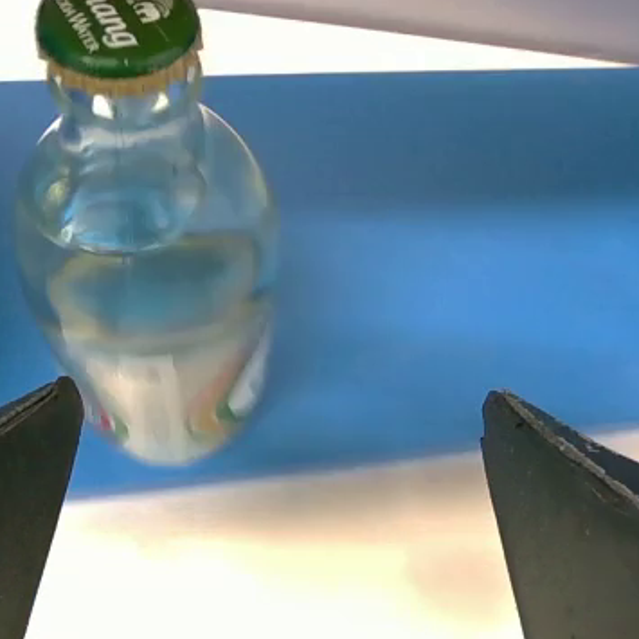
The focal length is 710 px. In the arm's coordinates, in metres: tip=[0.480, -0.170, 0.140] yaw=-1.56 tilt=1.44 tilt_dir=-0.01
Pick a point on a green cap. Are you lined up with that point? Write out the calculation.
Green cap: pixel (116, 24)
Going straight down, the gripper lands at: (242, 547)
Gap right in the picture ≈ -0.036 m
Gap up in the picture ≈ 0.047 m
Picture right, in the arm's axes = (cos(yaw), sin(yaw)) = (cos(-1.56), sin(-1.56)) = (0.011, -1.000)
Picture up, in the arm's axes = (-sin(yaw), cos(yaw)) = (1.000, 0.011)
Move = gap right * picture right + gap up * picture up = -0.036 * (0.011, -1.000) + 0.047 * (1.000, 0.011) = (0.047, 0.037) m
New position = tip + move = (0.480, -0.170) + (0.047, 0.037) = (0.527, -0.133) m
Distance to move = sqrt(0.047^2 + 0.037^2) = 0.060 m
Lined up (within 0.02 m)? 0.060 >= 0.02, so no
